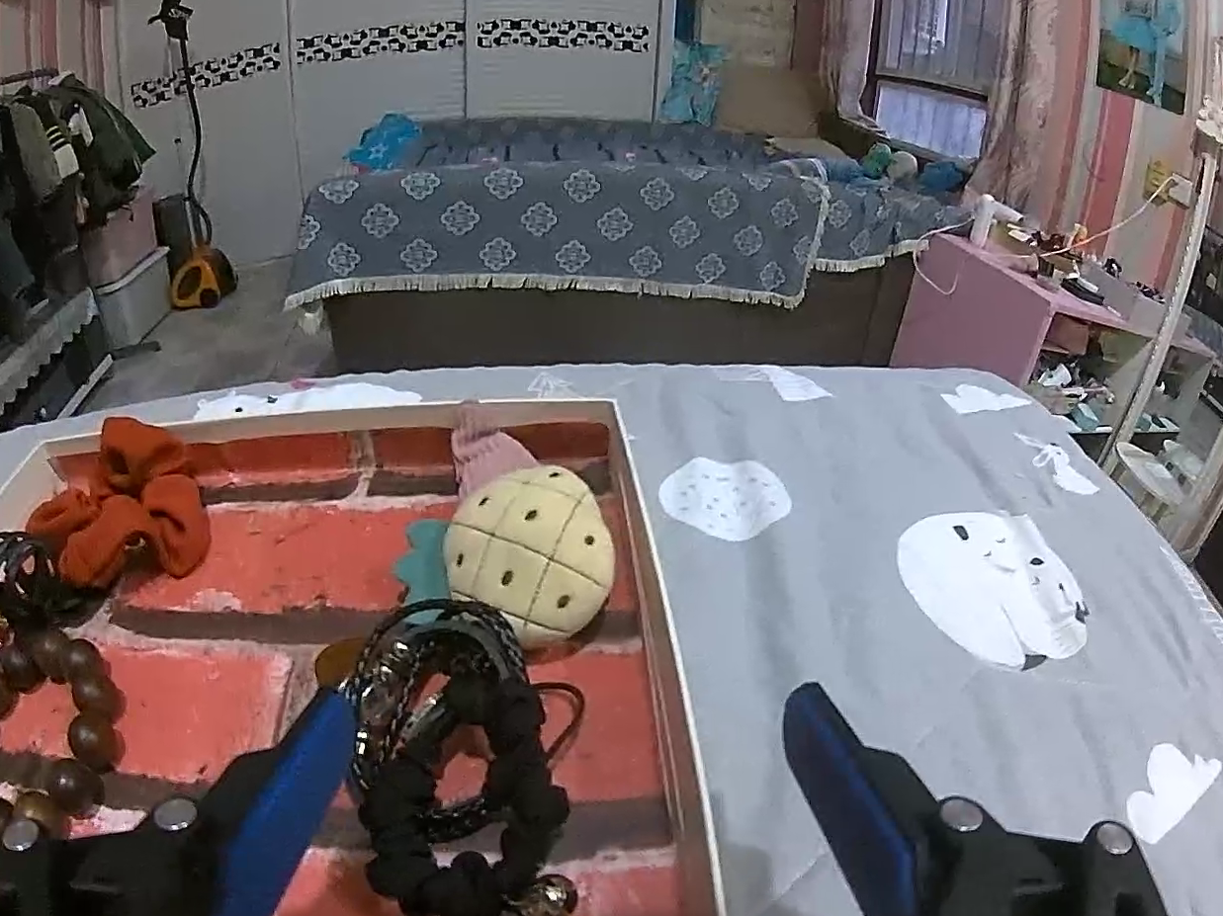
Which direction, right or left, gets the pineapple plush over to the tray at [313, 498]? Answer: left
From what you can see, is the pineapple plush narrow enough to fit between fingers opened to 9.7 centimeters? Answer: yes
